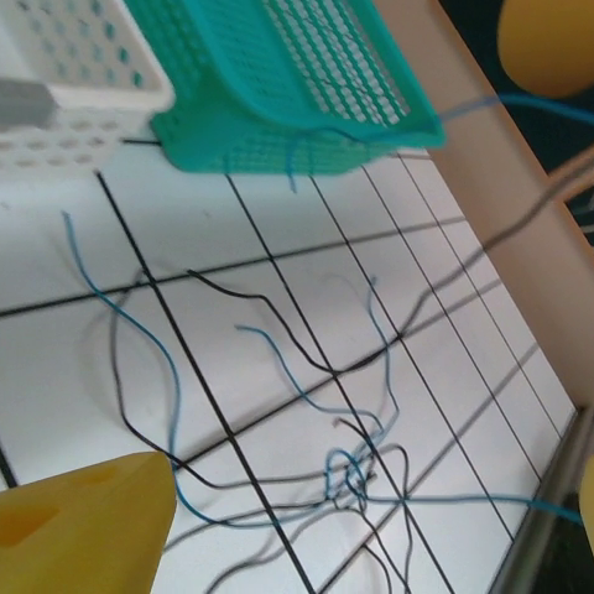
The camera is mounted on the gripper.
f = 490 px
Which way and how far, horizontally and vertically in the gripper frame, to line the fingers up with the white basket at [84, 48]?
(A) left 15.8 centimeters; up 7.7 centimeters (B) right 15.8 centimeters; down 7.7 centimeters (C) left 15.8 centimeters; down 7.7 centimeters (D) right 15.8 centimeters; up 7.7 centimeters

A

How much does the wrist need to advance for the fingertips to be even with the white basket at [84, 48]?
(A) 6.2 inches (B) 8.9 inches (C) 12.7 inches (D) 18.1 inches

B

